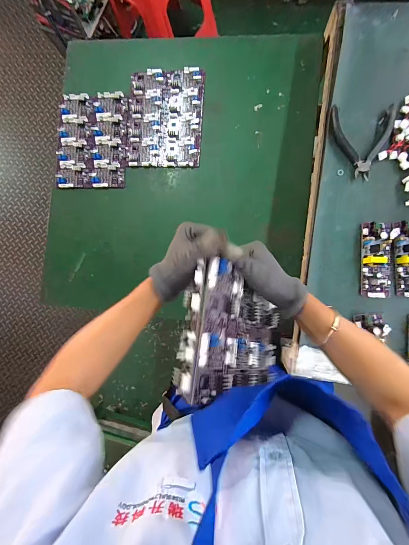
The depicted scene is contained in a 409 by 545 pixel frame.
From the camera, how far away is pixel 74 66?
67.5cm

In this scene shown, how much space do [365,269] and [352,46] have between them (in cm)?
45.5

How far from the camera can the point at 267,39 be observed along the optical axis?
638 millimetres

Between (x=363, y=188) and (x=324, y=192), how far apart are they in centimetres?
7.9

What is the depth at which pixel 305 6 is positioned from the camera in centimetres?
128.9

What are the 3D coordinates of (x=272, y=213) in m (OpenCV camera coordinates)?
(0.159, -0.138, 0.608)

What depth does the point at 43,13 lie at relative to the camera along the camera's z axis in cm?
106.7

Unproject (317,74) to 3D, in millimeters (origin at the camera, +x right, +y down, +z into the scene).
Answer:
(260, -456, 604)

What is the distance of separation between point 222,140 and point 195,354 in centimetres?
52.3

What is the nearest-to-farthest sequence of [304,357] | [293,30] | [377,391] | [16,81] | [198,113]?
[377,391] → [304,357] → [198,113] → [293,30] → [16,81]

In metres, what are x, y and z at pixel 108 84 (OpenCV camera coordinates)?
(-0.243, -0.475, 0.663)

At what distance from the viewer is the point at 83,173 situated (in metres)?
0.666

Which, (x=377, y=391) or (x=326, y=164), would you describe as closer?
(x=377, y=391)

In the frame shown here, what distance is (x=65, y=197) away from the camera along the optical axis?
665 millimetres

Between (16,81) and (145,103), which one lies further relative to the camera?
(16,81)

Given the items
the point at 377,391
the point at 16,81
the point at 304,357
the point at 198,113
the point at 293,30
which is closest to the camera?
the point at 377,391

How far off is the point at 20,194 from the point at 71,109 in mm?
1035

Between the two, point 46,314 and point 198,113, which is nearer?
point 198,113

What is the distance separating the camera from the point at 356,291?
1.675ft

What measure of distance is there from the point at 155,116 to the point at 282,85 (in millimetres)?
311

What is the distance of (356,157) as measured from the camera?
0.520m

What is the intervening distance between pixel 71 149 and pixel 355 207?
68.3 cm

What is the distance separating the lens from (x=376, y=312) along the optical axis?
508 millimetres
